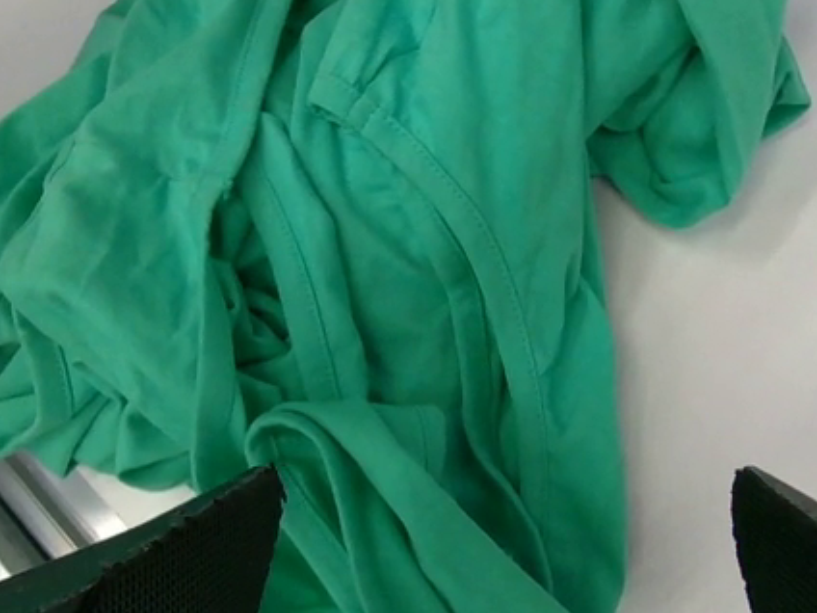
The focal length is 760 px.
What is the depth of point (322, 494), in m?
0.222
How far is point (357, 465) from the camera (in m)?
0.211
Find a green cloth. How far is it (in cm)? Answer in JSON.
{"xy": [286, 234], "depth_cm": 22.6}
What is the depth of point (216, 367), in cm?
20.7
